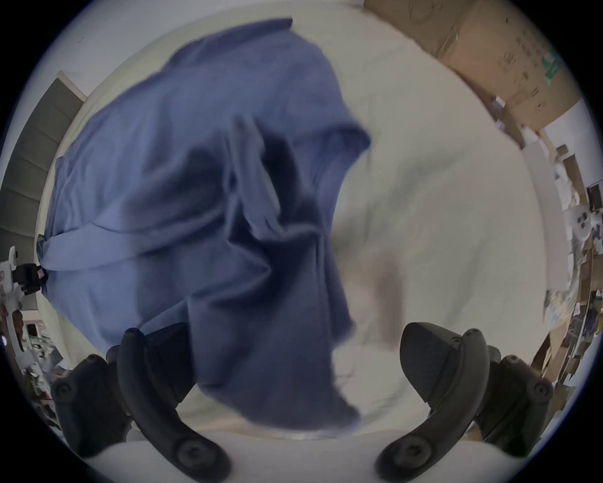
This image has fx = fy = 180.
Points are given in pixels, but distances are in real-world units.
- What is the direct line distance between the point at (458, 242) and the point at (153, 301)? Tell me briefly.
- roughly 0.191m
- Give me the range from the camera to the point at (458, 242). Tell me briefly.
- Close to 0.087m.
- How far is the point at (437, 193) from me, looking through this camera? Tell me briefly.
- About 0.091m.
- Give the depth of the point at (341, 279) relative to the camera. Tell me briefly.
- Approximately 0.083m.
